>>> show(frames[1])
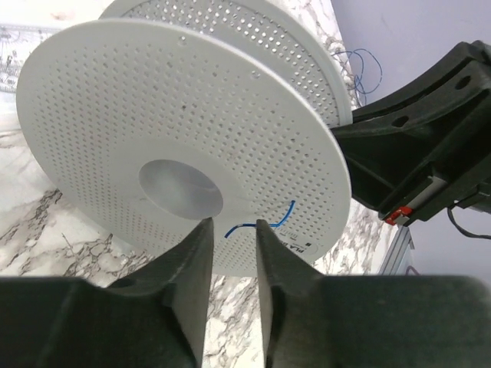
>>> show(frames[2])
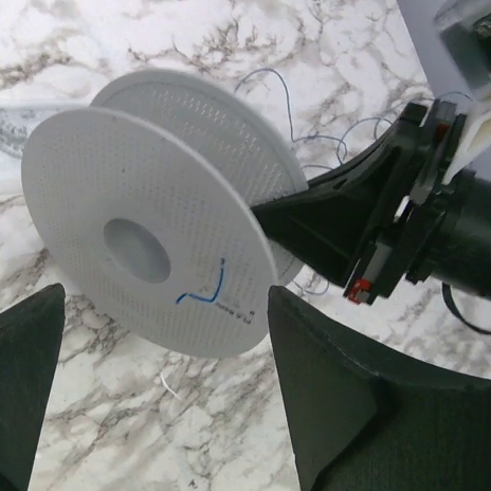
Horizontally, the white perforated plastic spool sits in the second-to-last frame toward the left.
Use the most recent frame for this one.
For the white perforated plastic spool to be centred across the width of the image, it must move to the right.
